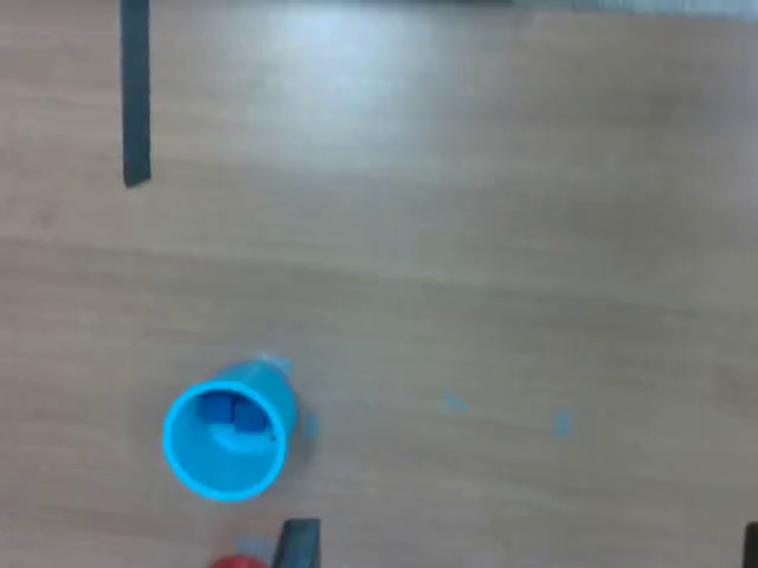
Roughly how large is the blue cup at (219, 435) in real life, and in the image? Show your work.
True size ≈ 10.6 cm
Edge pixels: (163, 449), (295, 418)
Size in the image = √((295 − 163)² + (449 − 418)²) = 136 px
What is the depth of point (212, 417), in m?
0.617
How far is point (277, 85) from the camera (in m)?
0.578
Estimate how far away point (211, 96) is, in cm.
58.6
